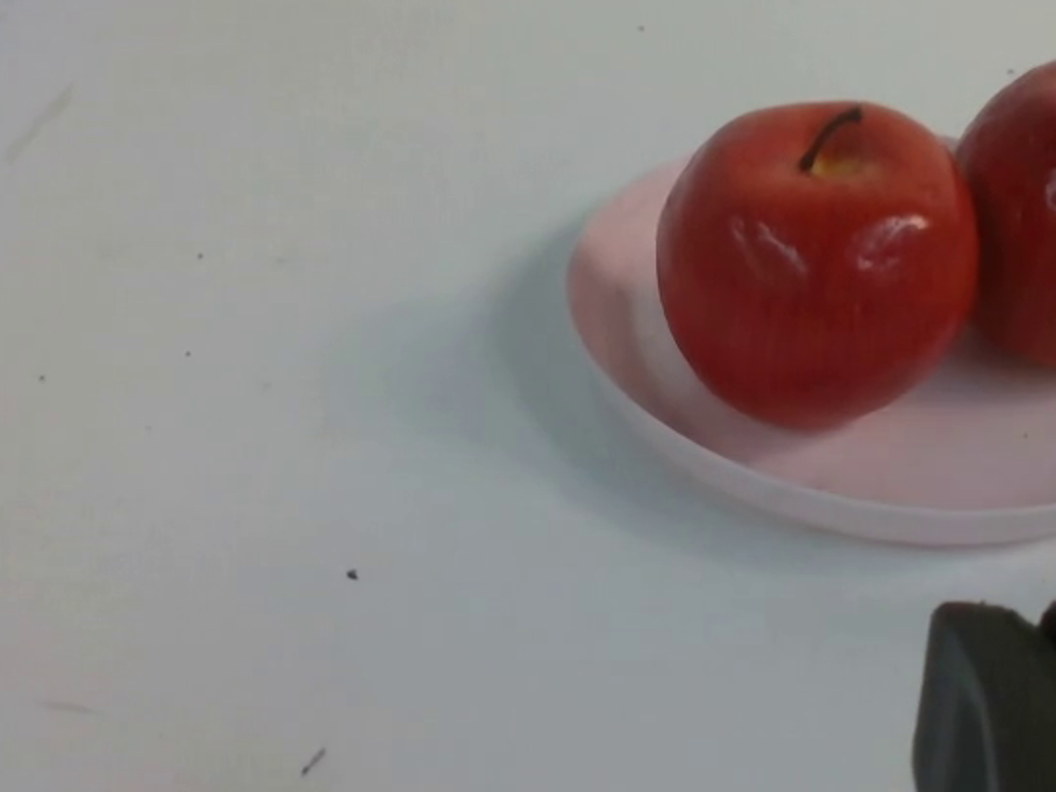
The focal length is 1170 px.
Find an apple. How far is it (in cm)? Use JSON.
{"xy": [818, 251], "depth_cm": 26.4}
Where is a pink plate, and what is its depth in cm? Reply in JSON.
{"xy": [998, 451], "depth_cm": 30.7}
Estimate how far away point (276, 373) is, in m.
0.342
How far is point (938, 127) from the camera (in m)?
0.436
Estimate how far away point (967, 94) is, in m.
0.452
